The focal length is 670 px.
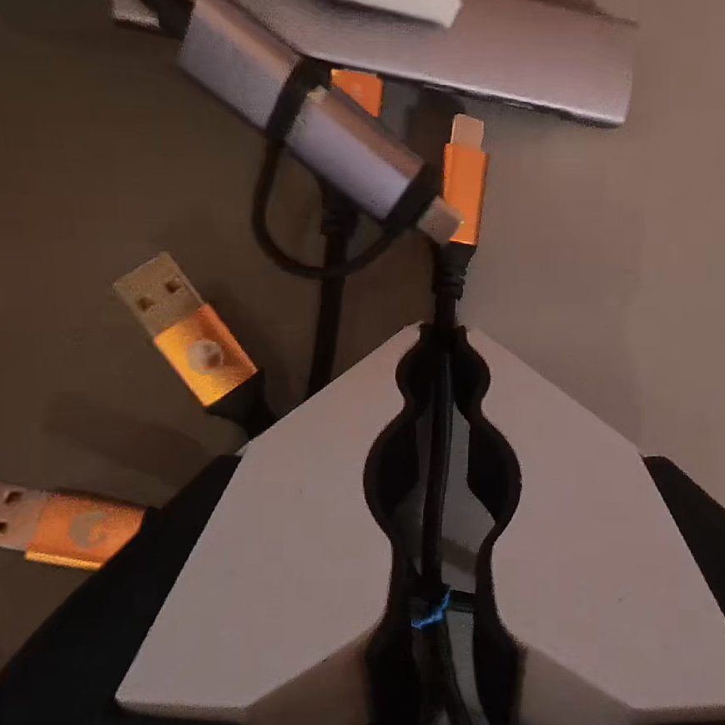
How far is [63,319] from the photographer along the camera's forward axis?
0.160 metres

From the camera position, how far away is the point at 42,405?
160 millimetres

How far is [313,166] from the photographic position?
12.6 centimetres

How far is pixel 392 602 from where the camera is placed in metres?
0.074

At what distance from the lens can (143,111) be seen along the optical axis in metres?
0.159

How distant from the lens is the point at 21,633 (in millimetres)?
160

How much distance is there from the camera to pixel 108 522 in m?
0.157

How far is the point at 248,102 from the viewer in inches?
4.93

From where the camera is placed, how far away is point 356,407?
108 mm
